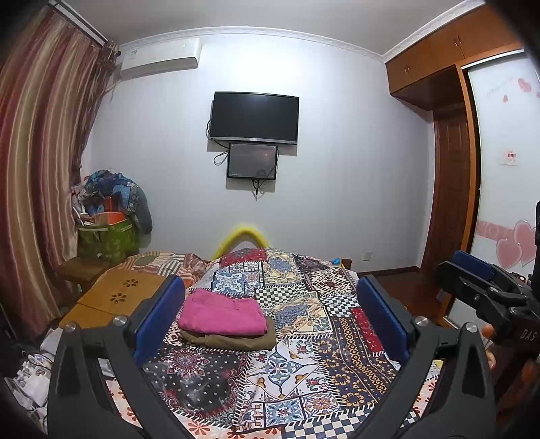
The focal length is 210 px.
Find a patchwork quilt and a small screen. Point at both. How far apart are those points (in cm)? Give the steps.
Patchwork quilt: at (293, 358), depth: about 42.9 cm
Small screen: at (252, 161), depth: about 163.8 cm
Gap across the image: about 82.9 cm
Depth gap = 163.8 - 42.9 = 120.9 cm
Distance = sqrt(gap across the image^2 + depth gap^2) = sqrt(82.9^2 + 120.9^2) = 146.6 cm
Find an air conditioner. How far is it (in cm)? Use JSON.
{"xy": [159, 57], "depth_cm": 128.0}
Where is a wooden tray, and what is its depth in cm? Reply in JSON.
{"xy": [111, 297], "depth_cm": 62.5}
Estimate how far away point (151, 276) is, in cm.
87.3
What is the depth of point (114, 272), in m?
0.82
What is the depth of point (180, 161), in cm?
163.2
